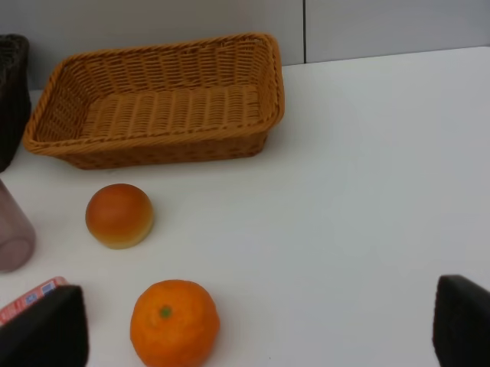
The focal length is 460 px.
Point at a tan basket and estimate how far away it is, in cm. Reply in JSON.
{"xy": [156, 100], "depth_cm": 63.7}
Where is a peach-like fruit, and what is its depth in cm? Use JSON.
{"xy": [119, 215], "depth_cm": 44.9}
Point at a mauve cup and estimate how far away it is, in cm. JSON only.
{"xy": [11, 232], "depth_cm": 45.3}
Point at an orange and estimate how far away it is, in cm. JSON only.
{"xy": [174, 323], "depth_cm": 35.7}
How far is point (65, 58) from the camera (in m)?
0.615
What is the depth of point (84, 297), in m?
0.444
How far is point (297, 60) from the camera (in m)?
0.672
